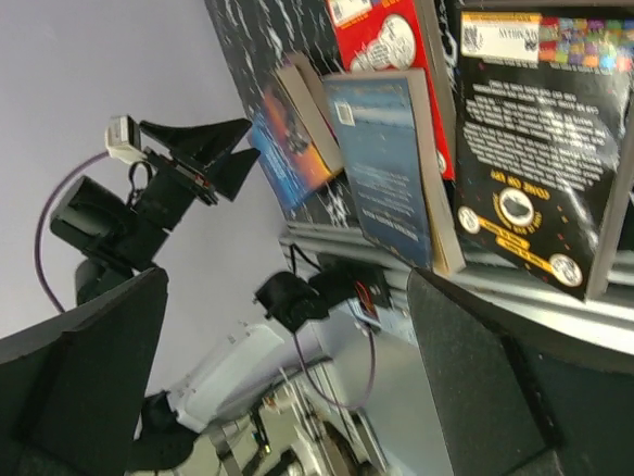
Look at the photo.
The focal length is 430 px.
Which way would a fan aimed from the black book at x=545, y=158 at the blue book at x=381, y=114 push the air, left or right as seen by the camera?
A. left
B. right
A
If the robot visits the black book at x=545, y=158 first and then the blue book at x=381, y=114, which way does it travel between them, left or right?
A. left
B. right
A
